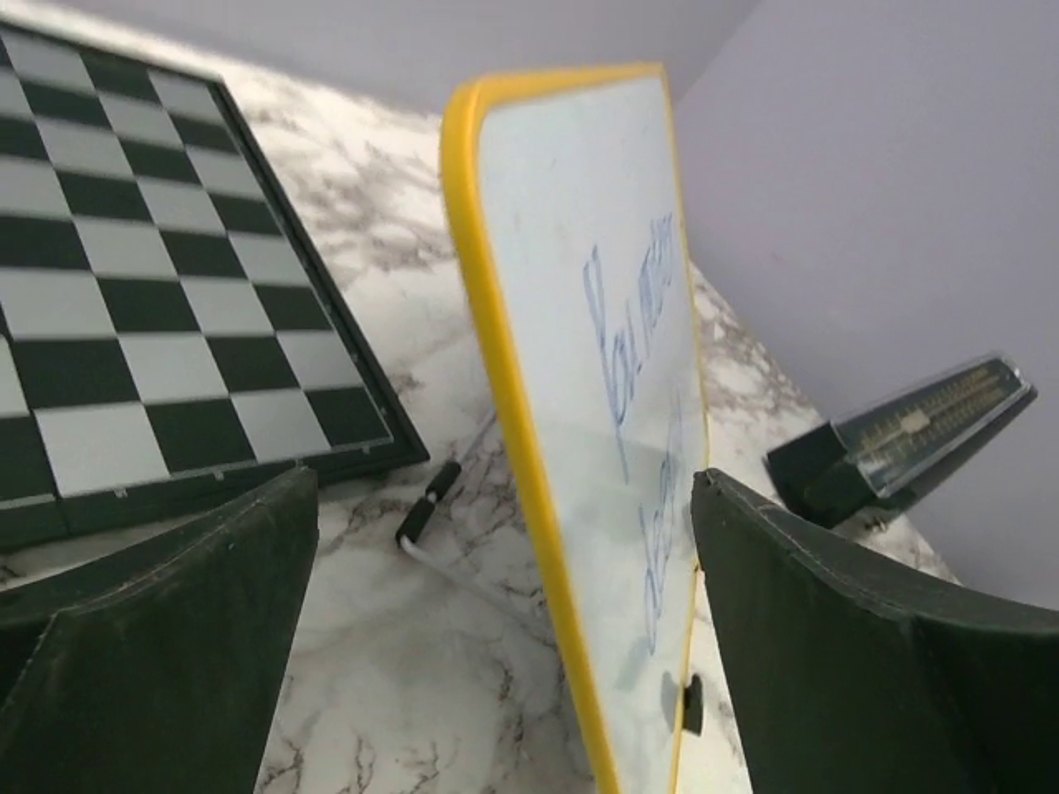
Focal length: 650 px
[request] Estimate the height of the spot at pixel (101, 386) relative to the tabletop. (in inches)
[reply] 0.8 in
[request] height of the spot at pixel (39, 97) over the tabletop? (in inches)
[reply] 0.8 in
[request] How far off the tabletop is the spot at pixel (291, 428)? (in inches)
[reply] 0.8 in
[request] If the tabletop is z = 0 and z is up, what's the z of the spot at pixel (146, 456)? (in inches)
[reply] 0.8 in
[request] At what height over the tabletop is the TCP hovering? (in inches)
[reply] 6.2 in
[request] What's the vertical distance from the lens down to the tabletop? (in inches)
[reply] 10.1 in
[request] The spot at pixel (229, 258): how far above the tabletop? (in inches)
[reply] 0.8 in
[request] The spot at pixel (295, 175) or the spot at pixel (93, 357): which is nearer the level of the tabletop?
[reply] the spot at pixel (295, 175)
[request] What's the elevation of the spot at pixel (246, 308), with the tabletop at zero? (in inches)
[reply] 0.9 in
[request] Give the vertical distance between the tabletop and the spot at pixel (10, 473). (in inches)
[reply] 0.8 in
